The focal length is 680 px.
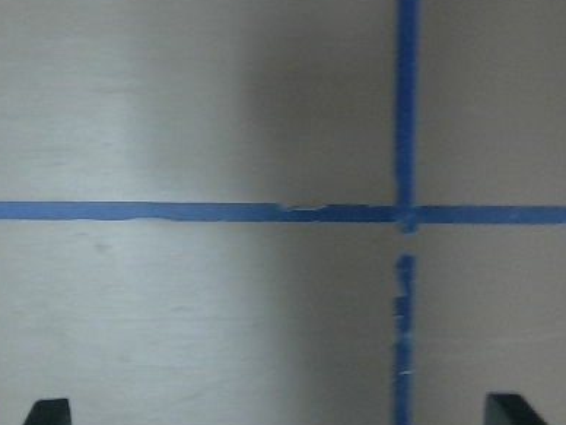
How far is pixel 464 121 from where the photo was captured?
336 mm

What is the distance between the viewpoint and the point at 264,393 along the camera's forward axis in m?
0.385

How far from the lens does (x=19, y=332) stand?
0.368 meters

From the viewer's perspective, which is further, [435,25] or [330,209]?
[330,209]

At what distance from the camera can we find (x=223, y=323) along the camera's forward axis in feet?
1.213

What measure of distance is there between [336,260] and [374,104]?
0.275 ft

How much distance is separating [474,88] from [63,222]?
0.712 feet

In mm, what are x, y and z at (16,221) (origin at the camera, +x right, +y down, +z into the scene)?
(-140, 5, 346)

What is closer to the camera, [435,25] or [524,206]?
[435,25]

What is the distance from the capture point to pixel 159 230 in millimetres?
350

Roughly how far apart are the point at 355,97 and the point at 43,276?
189 mm

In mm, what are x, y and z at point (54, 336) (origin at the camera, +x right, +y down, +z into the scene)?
(-126, 69, 370)

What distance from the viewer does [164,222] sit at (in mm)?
349

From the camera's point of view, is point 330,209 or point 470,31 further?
point 330,209

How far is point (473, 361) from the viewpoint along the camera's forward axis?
381mm

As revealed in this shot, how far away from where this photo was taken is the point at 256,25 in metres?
0.317

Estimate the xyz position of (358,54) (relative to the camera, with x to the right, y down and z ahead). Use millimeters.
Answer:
(36, -75, 323)

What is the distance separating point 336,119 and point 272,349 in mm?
132

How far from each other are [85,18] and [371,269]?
19.2 centimetres

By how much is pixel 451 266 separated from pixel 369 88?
0.104 meters

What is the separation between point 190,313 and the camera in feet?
1.205
